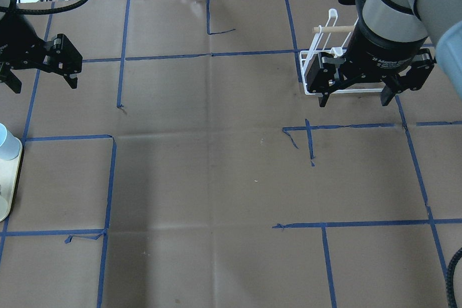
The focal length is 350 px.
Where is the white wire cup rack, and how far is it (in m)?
(330, 40), 0.975 m
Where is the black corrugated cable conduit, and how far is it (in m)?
(452, 264), 0.729 m
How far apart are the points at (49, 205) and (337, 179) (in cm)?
68.4
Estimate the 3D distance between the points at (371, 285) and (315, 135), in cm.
35.0
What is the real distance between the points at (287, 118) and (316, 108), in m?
0.079
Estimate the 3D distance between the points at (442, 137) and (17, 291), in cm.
103.8
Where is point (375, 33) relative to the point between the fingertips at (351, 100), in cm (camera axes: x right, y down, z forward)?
-4.6, -5.4, -16.5
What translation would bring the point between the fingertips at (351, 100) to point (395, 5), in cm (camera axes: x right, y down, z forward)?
-4.6, -6.8, -20.4
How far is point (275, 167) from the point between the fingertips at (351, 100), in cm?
32.9
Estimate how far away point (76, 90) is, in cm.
96.0
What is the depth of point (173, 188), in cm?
82.9
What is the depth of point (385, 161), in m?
0.830
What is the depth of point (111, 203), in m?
0.825
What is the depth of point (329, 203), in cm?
79.6
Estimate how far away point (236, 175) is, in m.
0.834
